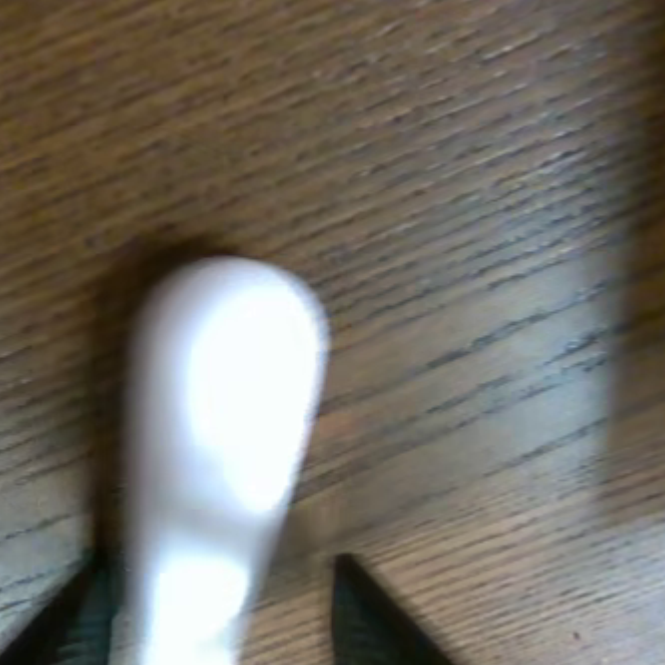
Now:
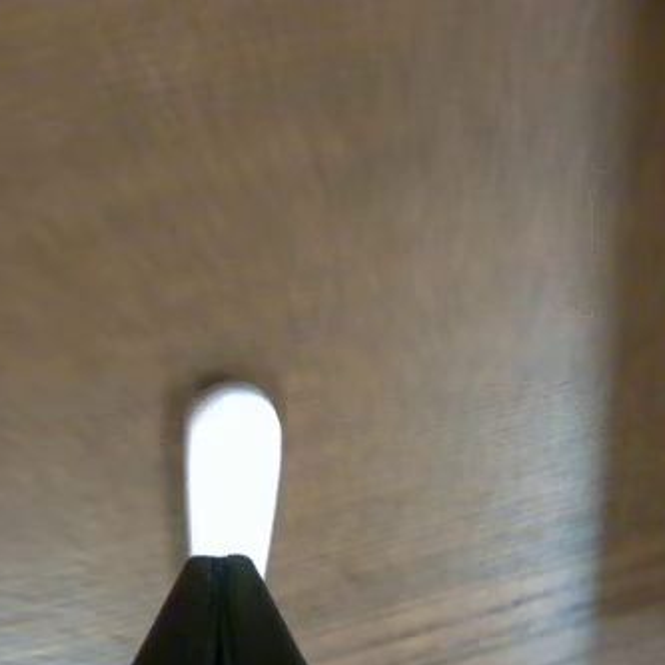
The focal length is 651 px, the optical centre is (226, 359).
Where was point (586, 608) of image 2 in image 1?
[608, 337]
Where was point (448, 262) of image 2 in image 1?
out of view
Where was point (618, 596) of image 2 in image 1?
[664, 309]
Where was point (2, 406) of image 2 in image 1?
out of view
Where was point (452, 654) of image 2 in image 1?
[378, 449]
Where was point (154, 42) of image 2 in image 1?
out of view
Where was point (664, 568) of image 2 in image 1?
out of view
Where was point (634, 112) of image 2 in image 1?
out of view
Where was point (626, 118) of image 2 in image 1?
out of view
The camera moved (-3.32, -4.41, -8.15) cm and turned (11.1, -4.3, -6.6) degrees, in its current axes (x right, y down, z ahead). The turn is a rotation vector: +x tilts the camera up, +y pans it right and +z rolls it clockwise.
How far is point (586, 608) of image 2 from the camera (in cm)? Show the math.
Same point in image 1: (608, 337)
Lens distortion: small
Corrected for the turn = (608, 337) rotated by (-11.1, 4.3, 6.6) degrees = (678, 516)
Shift in x = 678 − 586 = 92 px
Pixels from centre = 678 − 226 = 452 px
Depth = (focal length × move right − pixels from centre × move ahead) / shift = (651 × (-3.32) − 452 × (-8.15)) / 92 = (-2161.32 − (-3683.8)) / 92 = 1522.48 / 92 = 16.5 cm
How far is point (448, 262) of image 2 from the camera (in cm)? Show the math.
Same point in image 1: out of view, so can't triangulate
Depth by eye ≈ 15.4 cm
